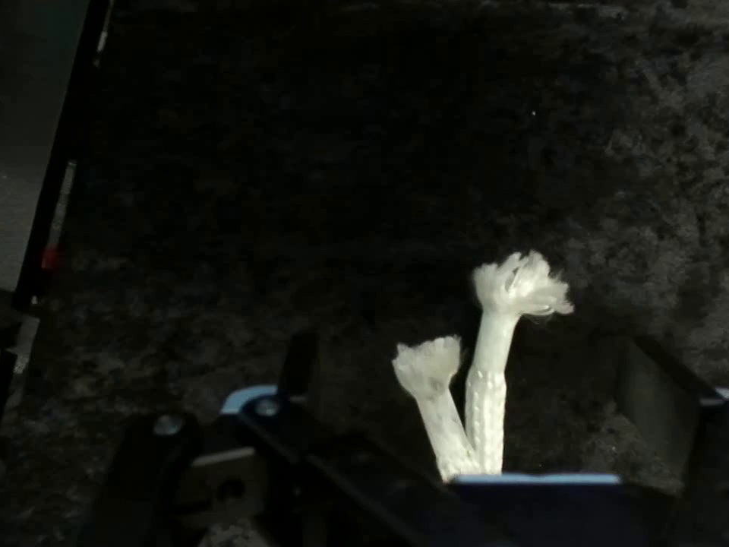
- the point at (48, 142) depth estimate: 27 centimetres
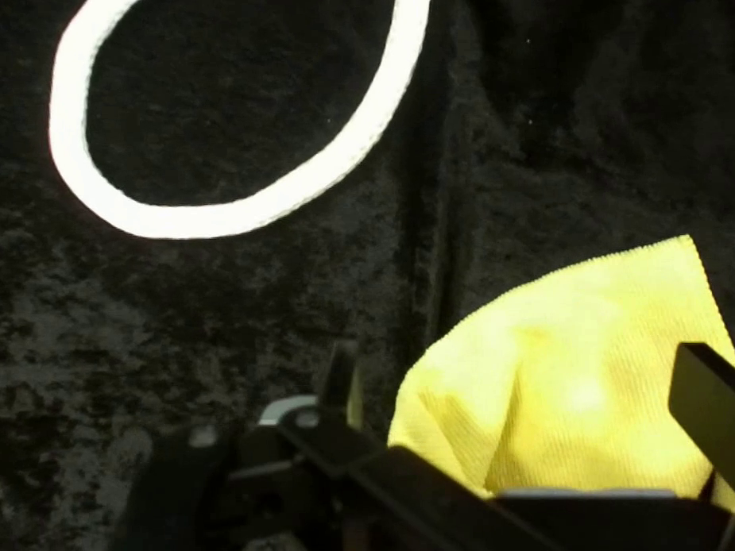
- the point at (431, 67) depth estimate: 24 centimetres
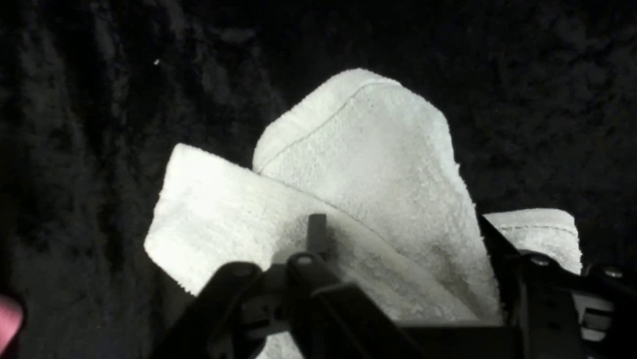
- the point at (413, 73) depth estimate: 18 centimetres
